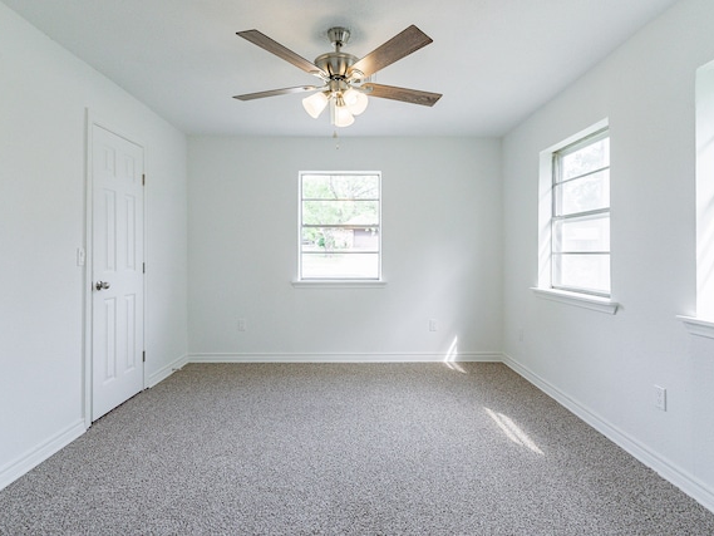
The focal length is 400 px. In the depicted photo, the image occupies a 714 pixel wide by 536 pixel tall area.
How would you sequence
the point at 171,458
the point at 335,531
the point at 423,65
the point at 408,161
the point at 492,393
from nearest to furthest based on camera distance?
the point at 335,531 → the point at 171,458 → the point at 423,65 → the point at 492,393 → the point at 408,161

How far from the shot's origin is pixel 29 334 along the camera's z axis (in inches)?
84.8

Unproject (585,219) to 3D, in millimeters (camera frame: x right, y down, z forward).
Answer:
(1725, -369, 3071)

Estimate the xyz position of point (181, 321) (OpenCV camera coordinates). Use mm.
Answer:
(-1865, 574, 4162)

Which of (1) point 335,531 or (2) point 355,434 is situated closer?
(1) point 335,531

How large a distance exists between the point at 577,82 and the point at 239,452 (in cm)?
340

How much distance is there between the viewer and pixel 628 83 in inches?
95.5

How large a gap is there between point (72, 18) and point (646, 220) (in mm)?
3369

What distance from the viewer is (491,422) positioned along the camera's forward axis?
9.25 ft

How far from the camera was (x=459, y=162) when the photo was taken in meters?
4.39

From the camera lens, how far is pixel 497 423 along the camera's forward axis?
280cm

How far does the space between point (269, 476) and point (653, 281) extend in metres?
2.34

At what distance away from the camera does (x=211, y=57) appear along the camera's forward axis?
254 centimetres

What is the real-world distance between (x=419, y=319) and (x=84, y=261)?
313 centimetres

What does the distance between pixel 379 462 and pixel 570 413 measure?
1613mm

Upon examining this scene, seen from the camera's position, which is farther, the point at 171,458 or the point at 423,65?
the point at 423,65

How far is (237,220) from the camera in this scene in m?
4.29

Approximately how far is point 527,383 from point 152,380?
11.2ft

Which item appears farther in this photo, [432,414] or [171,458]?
[432,414]

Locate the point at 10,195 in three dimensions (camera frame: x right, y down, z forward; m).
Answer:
(-1.81, -0.38, 2.02)

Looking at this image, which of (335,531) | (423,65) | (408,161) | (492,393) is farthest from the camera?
(408,161)

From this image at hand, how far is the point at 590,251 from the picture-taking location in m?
3.01

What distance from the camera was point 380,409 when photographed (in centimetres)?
303
